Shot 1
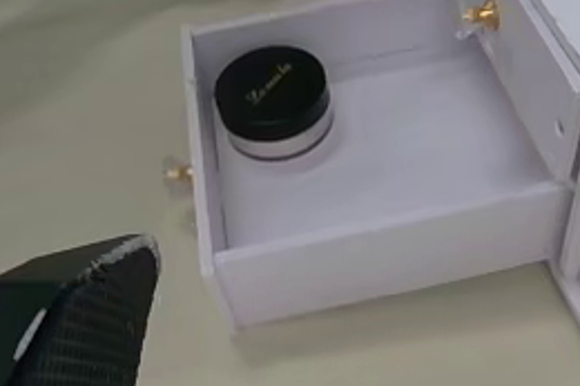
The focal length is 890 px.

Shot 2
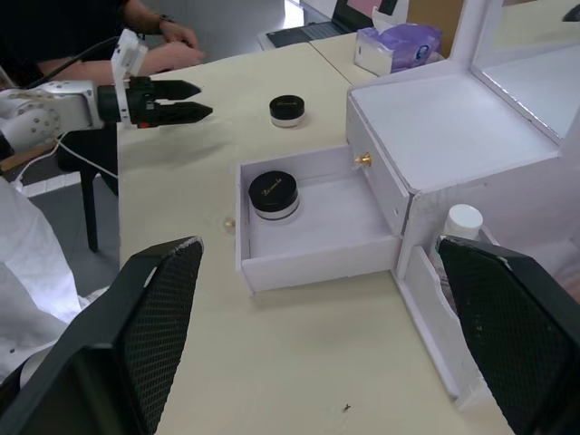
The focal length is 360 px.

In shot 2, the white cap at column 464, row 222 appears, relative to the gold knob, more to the right.
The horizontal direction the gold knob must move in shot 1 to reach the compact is left.
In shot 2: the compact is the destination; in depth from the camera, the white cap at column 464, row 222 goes farther
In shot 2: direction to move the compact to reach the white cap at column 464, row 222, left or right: right
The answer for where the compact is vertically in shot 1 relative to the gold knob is down.
